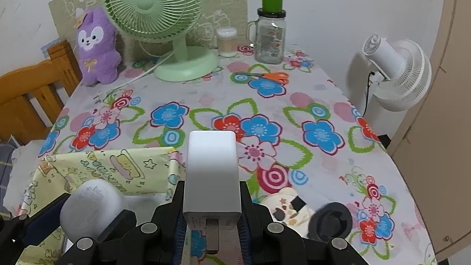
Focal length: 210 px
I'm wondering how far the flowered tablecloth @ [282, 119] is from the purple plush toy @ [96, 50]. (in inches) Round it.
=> roughly 19 inches
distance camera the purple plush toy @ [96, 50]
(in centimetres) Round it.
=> roughly 47 centimetres
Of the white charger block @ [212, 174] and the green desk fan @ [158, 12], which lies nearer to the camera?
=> the white charger block
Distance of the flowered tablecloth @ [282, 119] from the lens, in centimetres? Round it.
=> roughly 37 centimetres
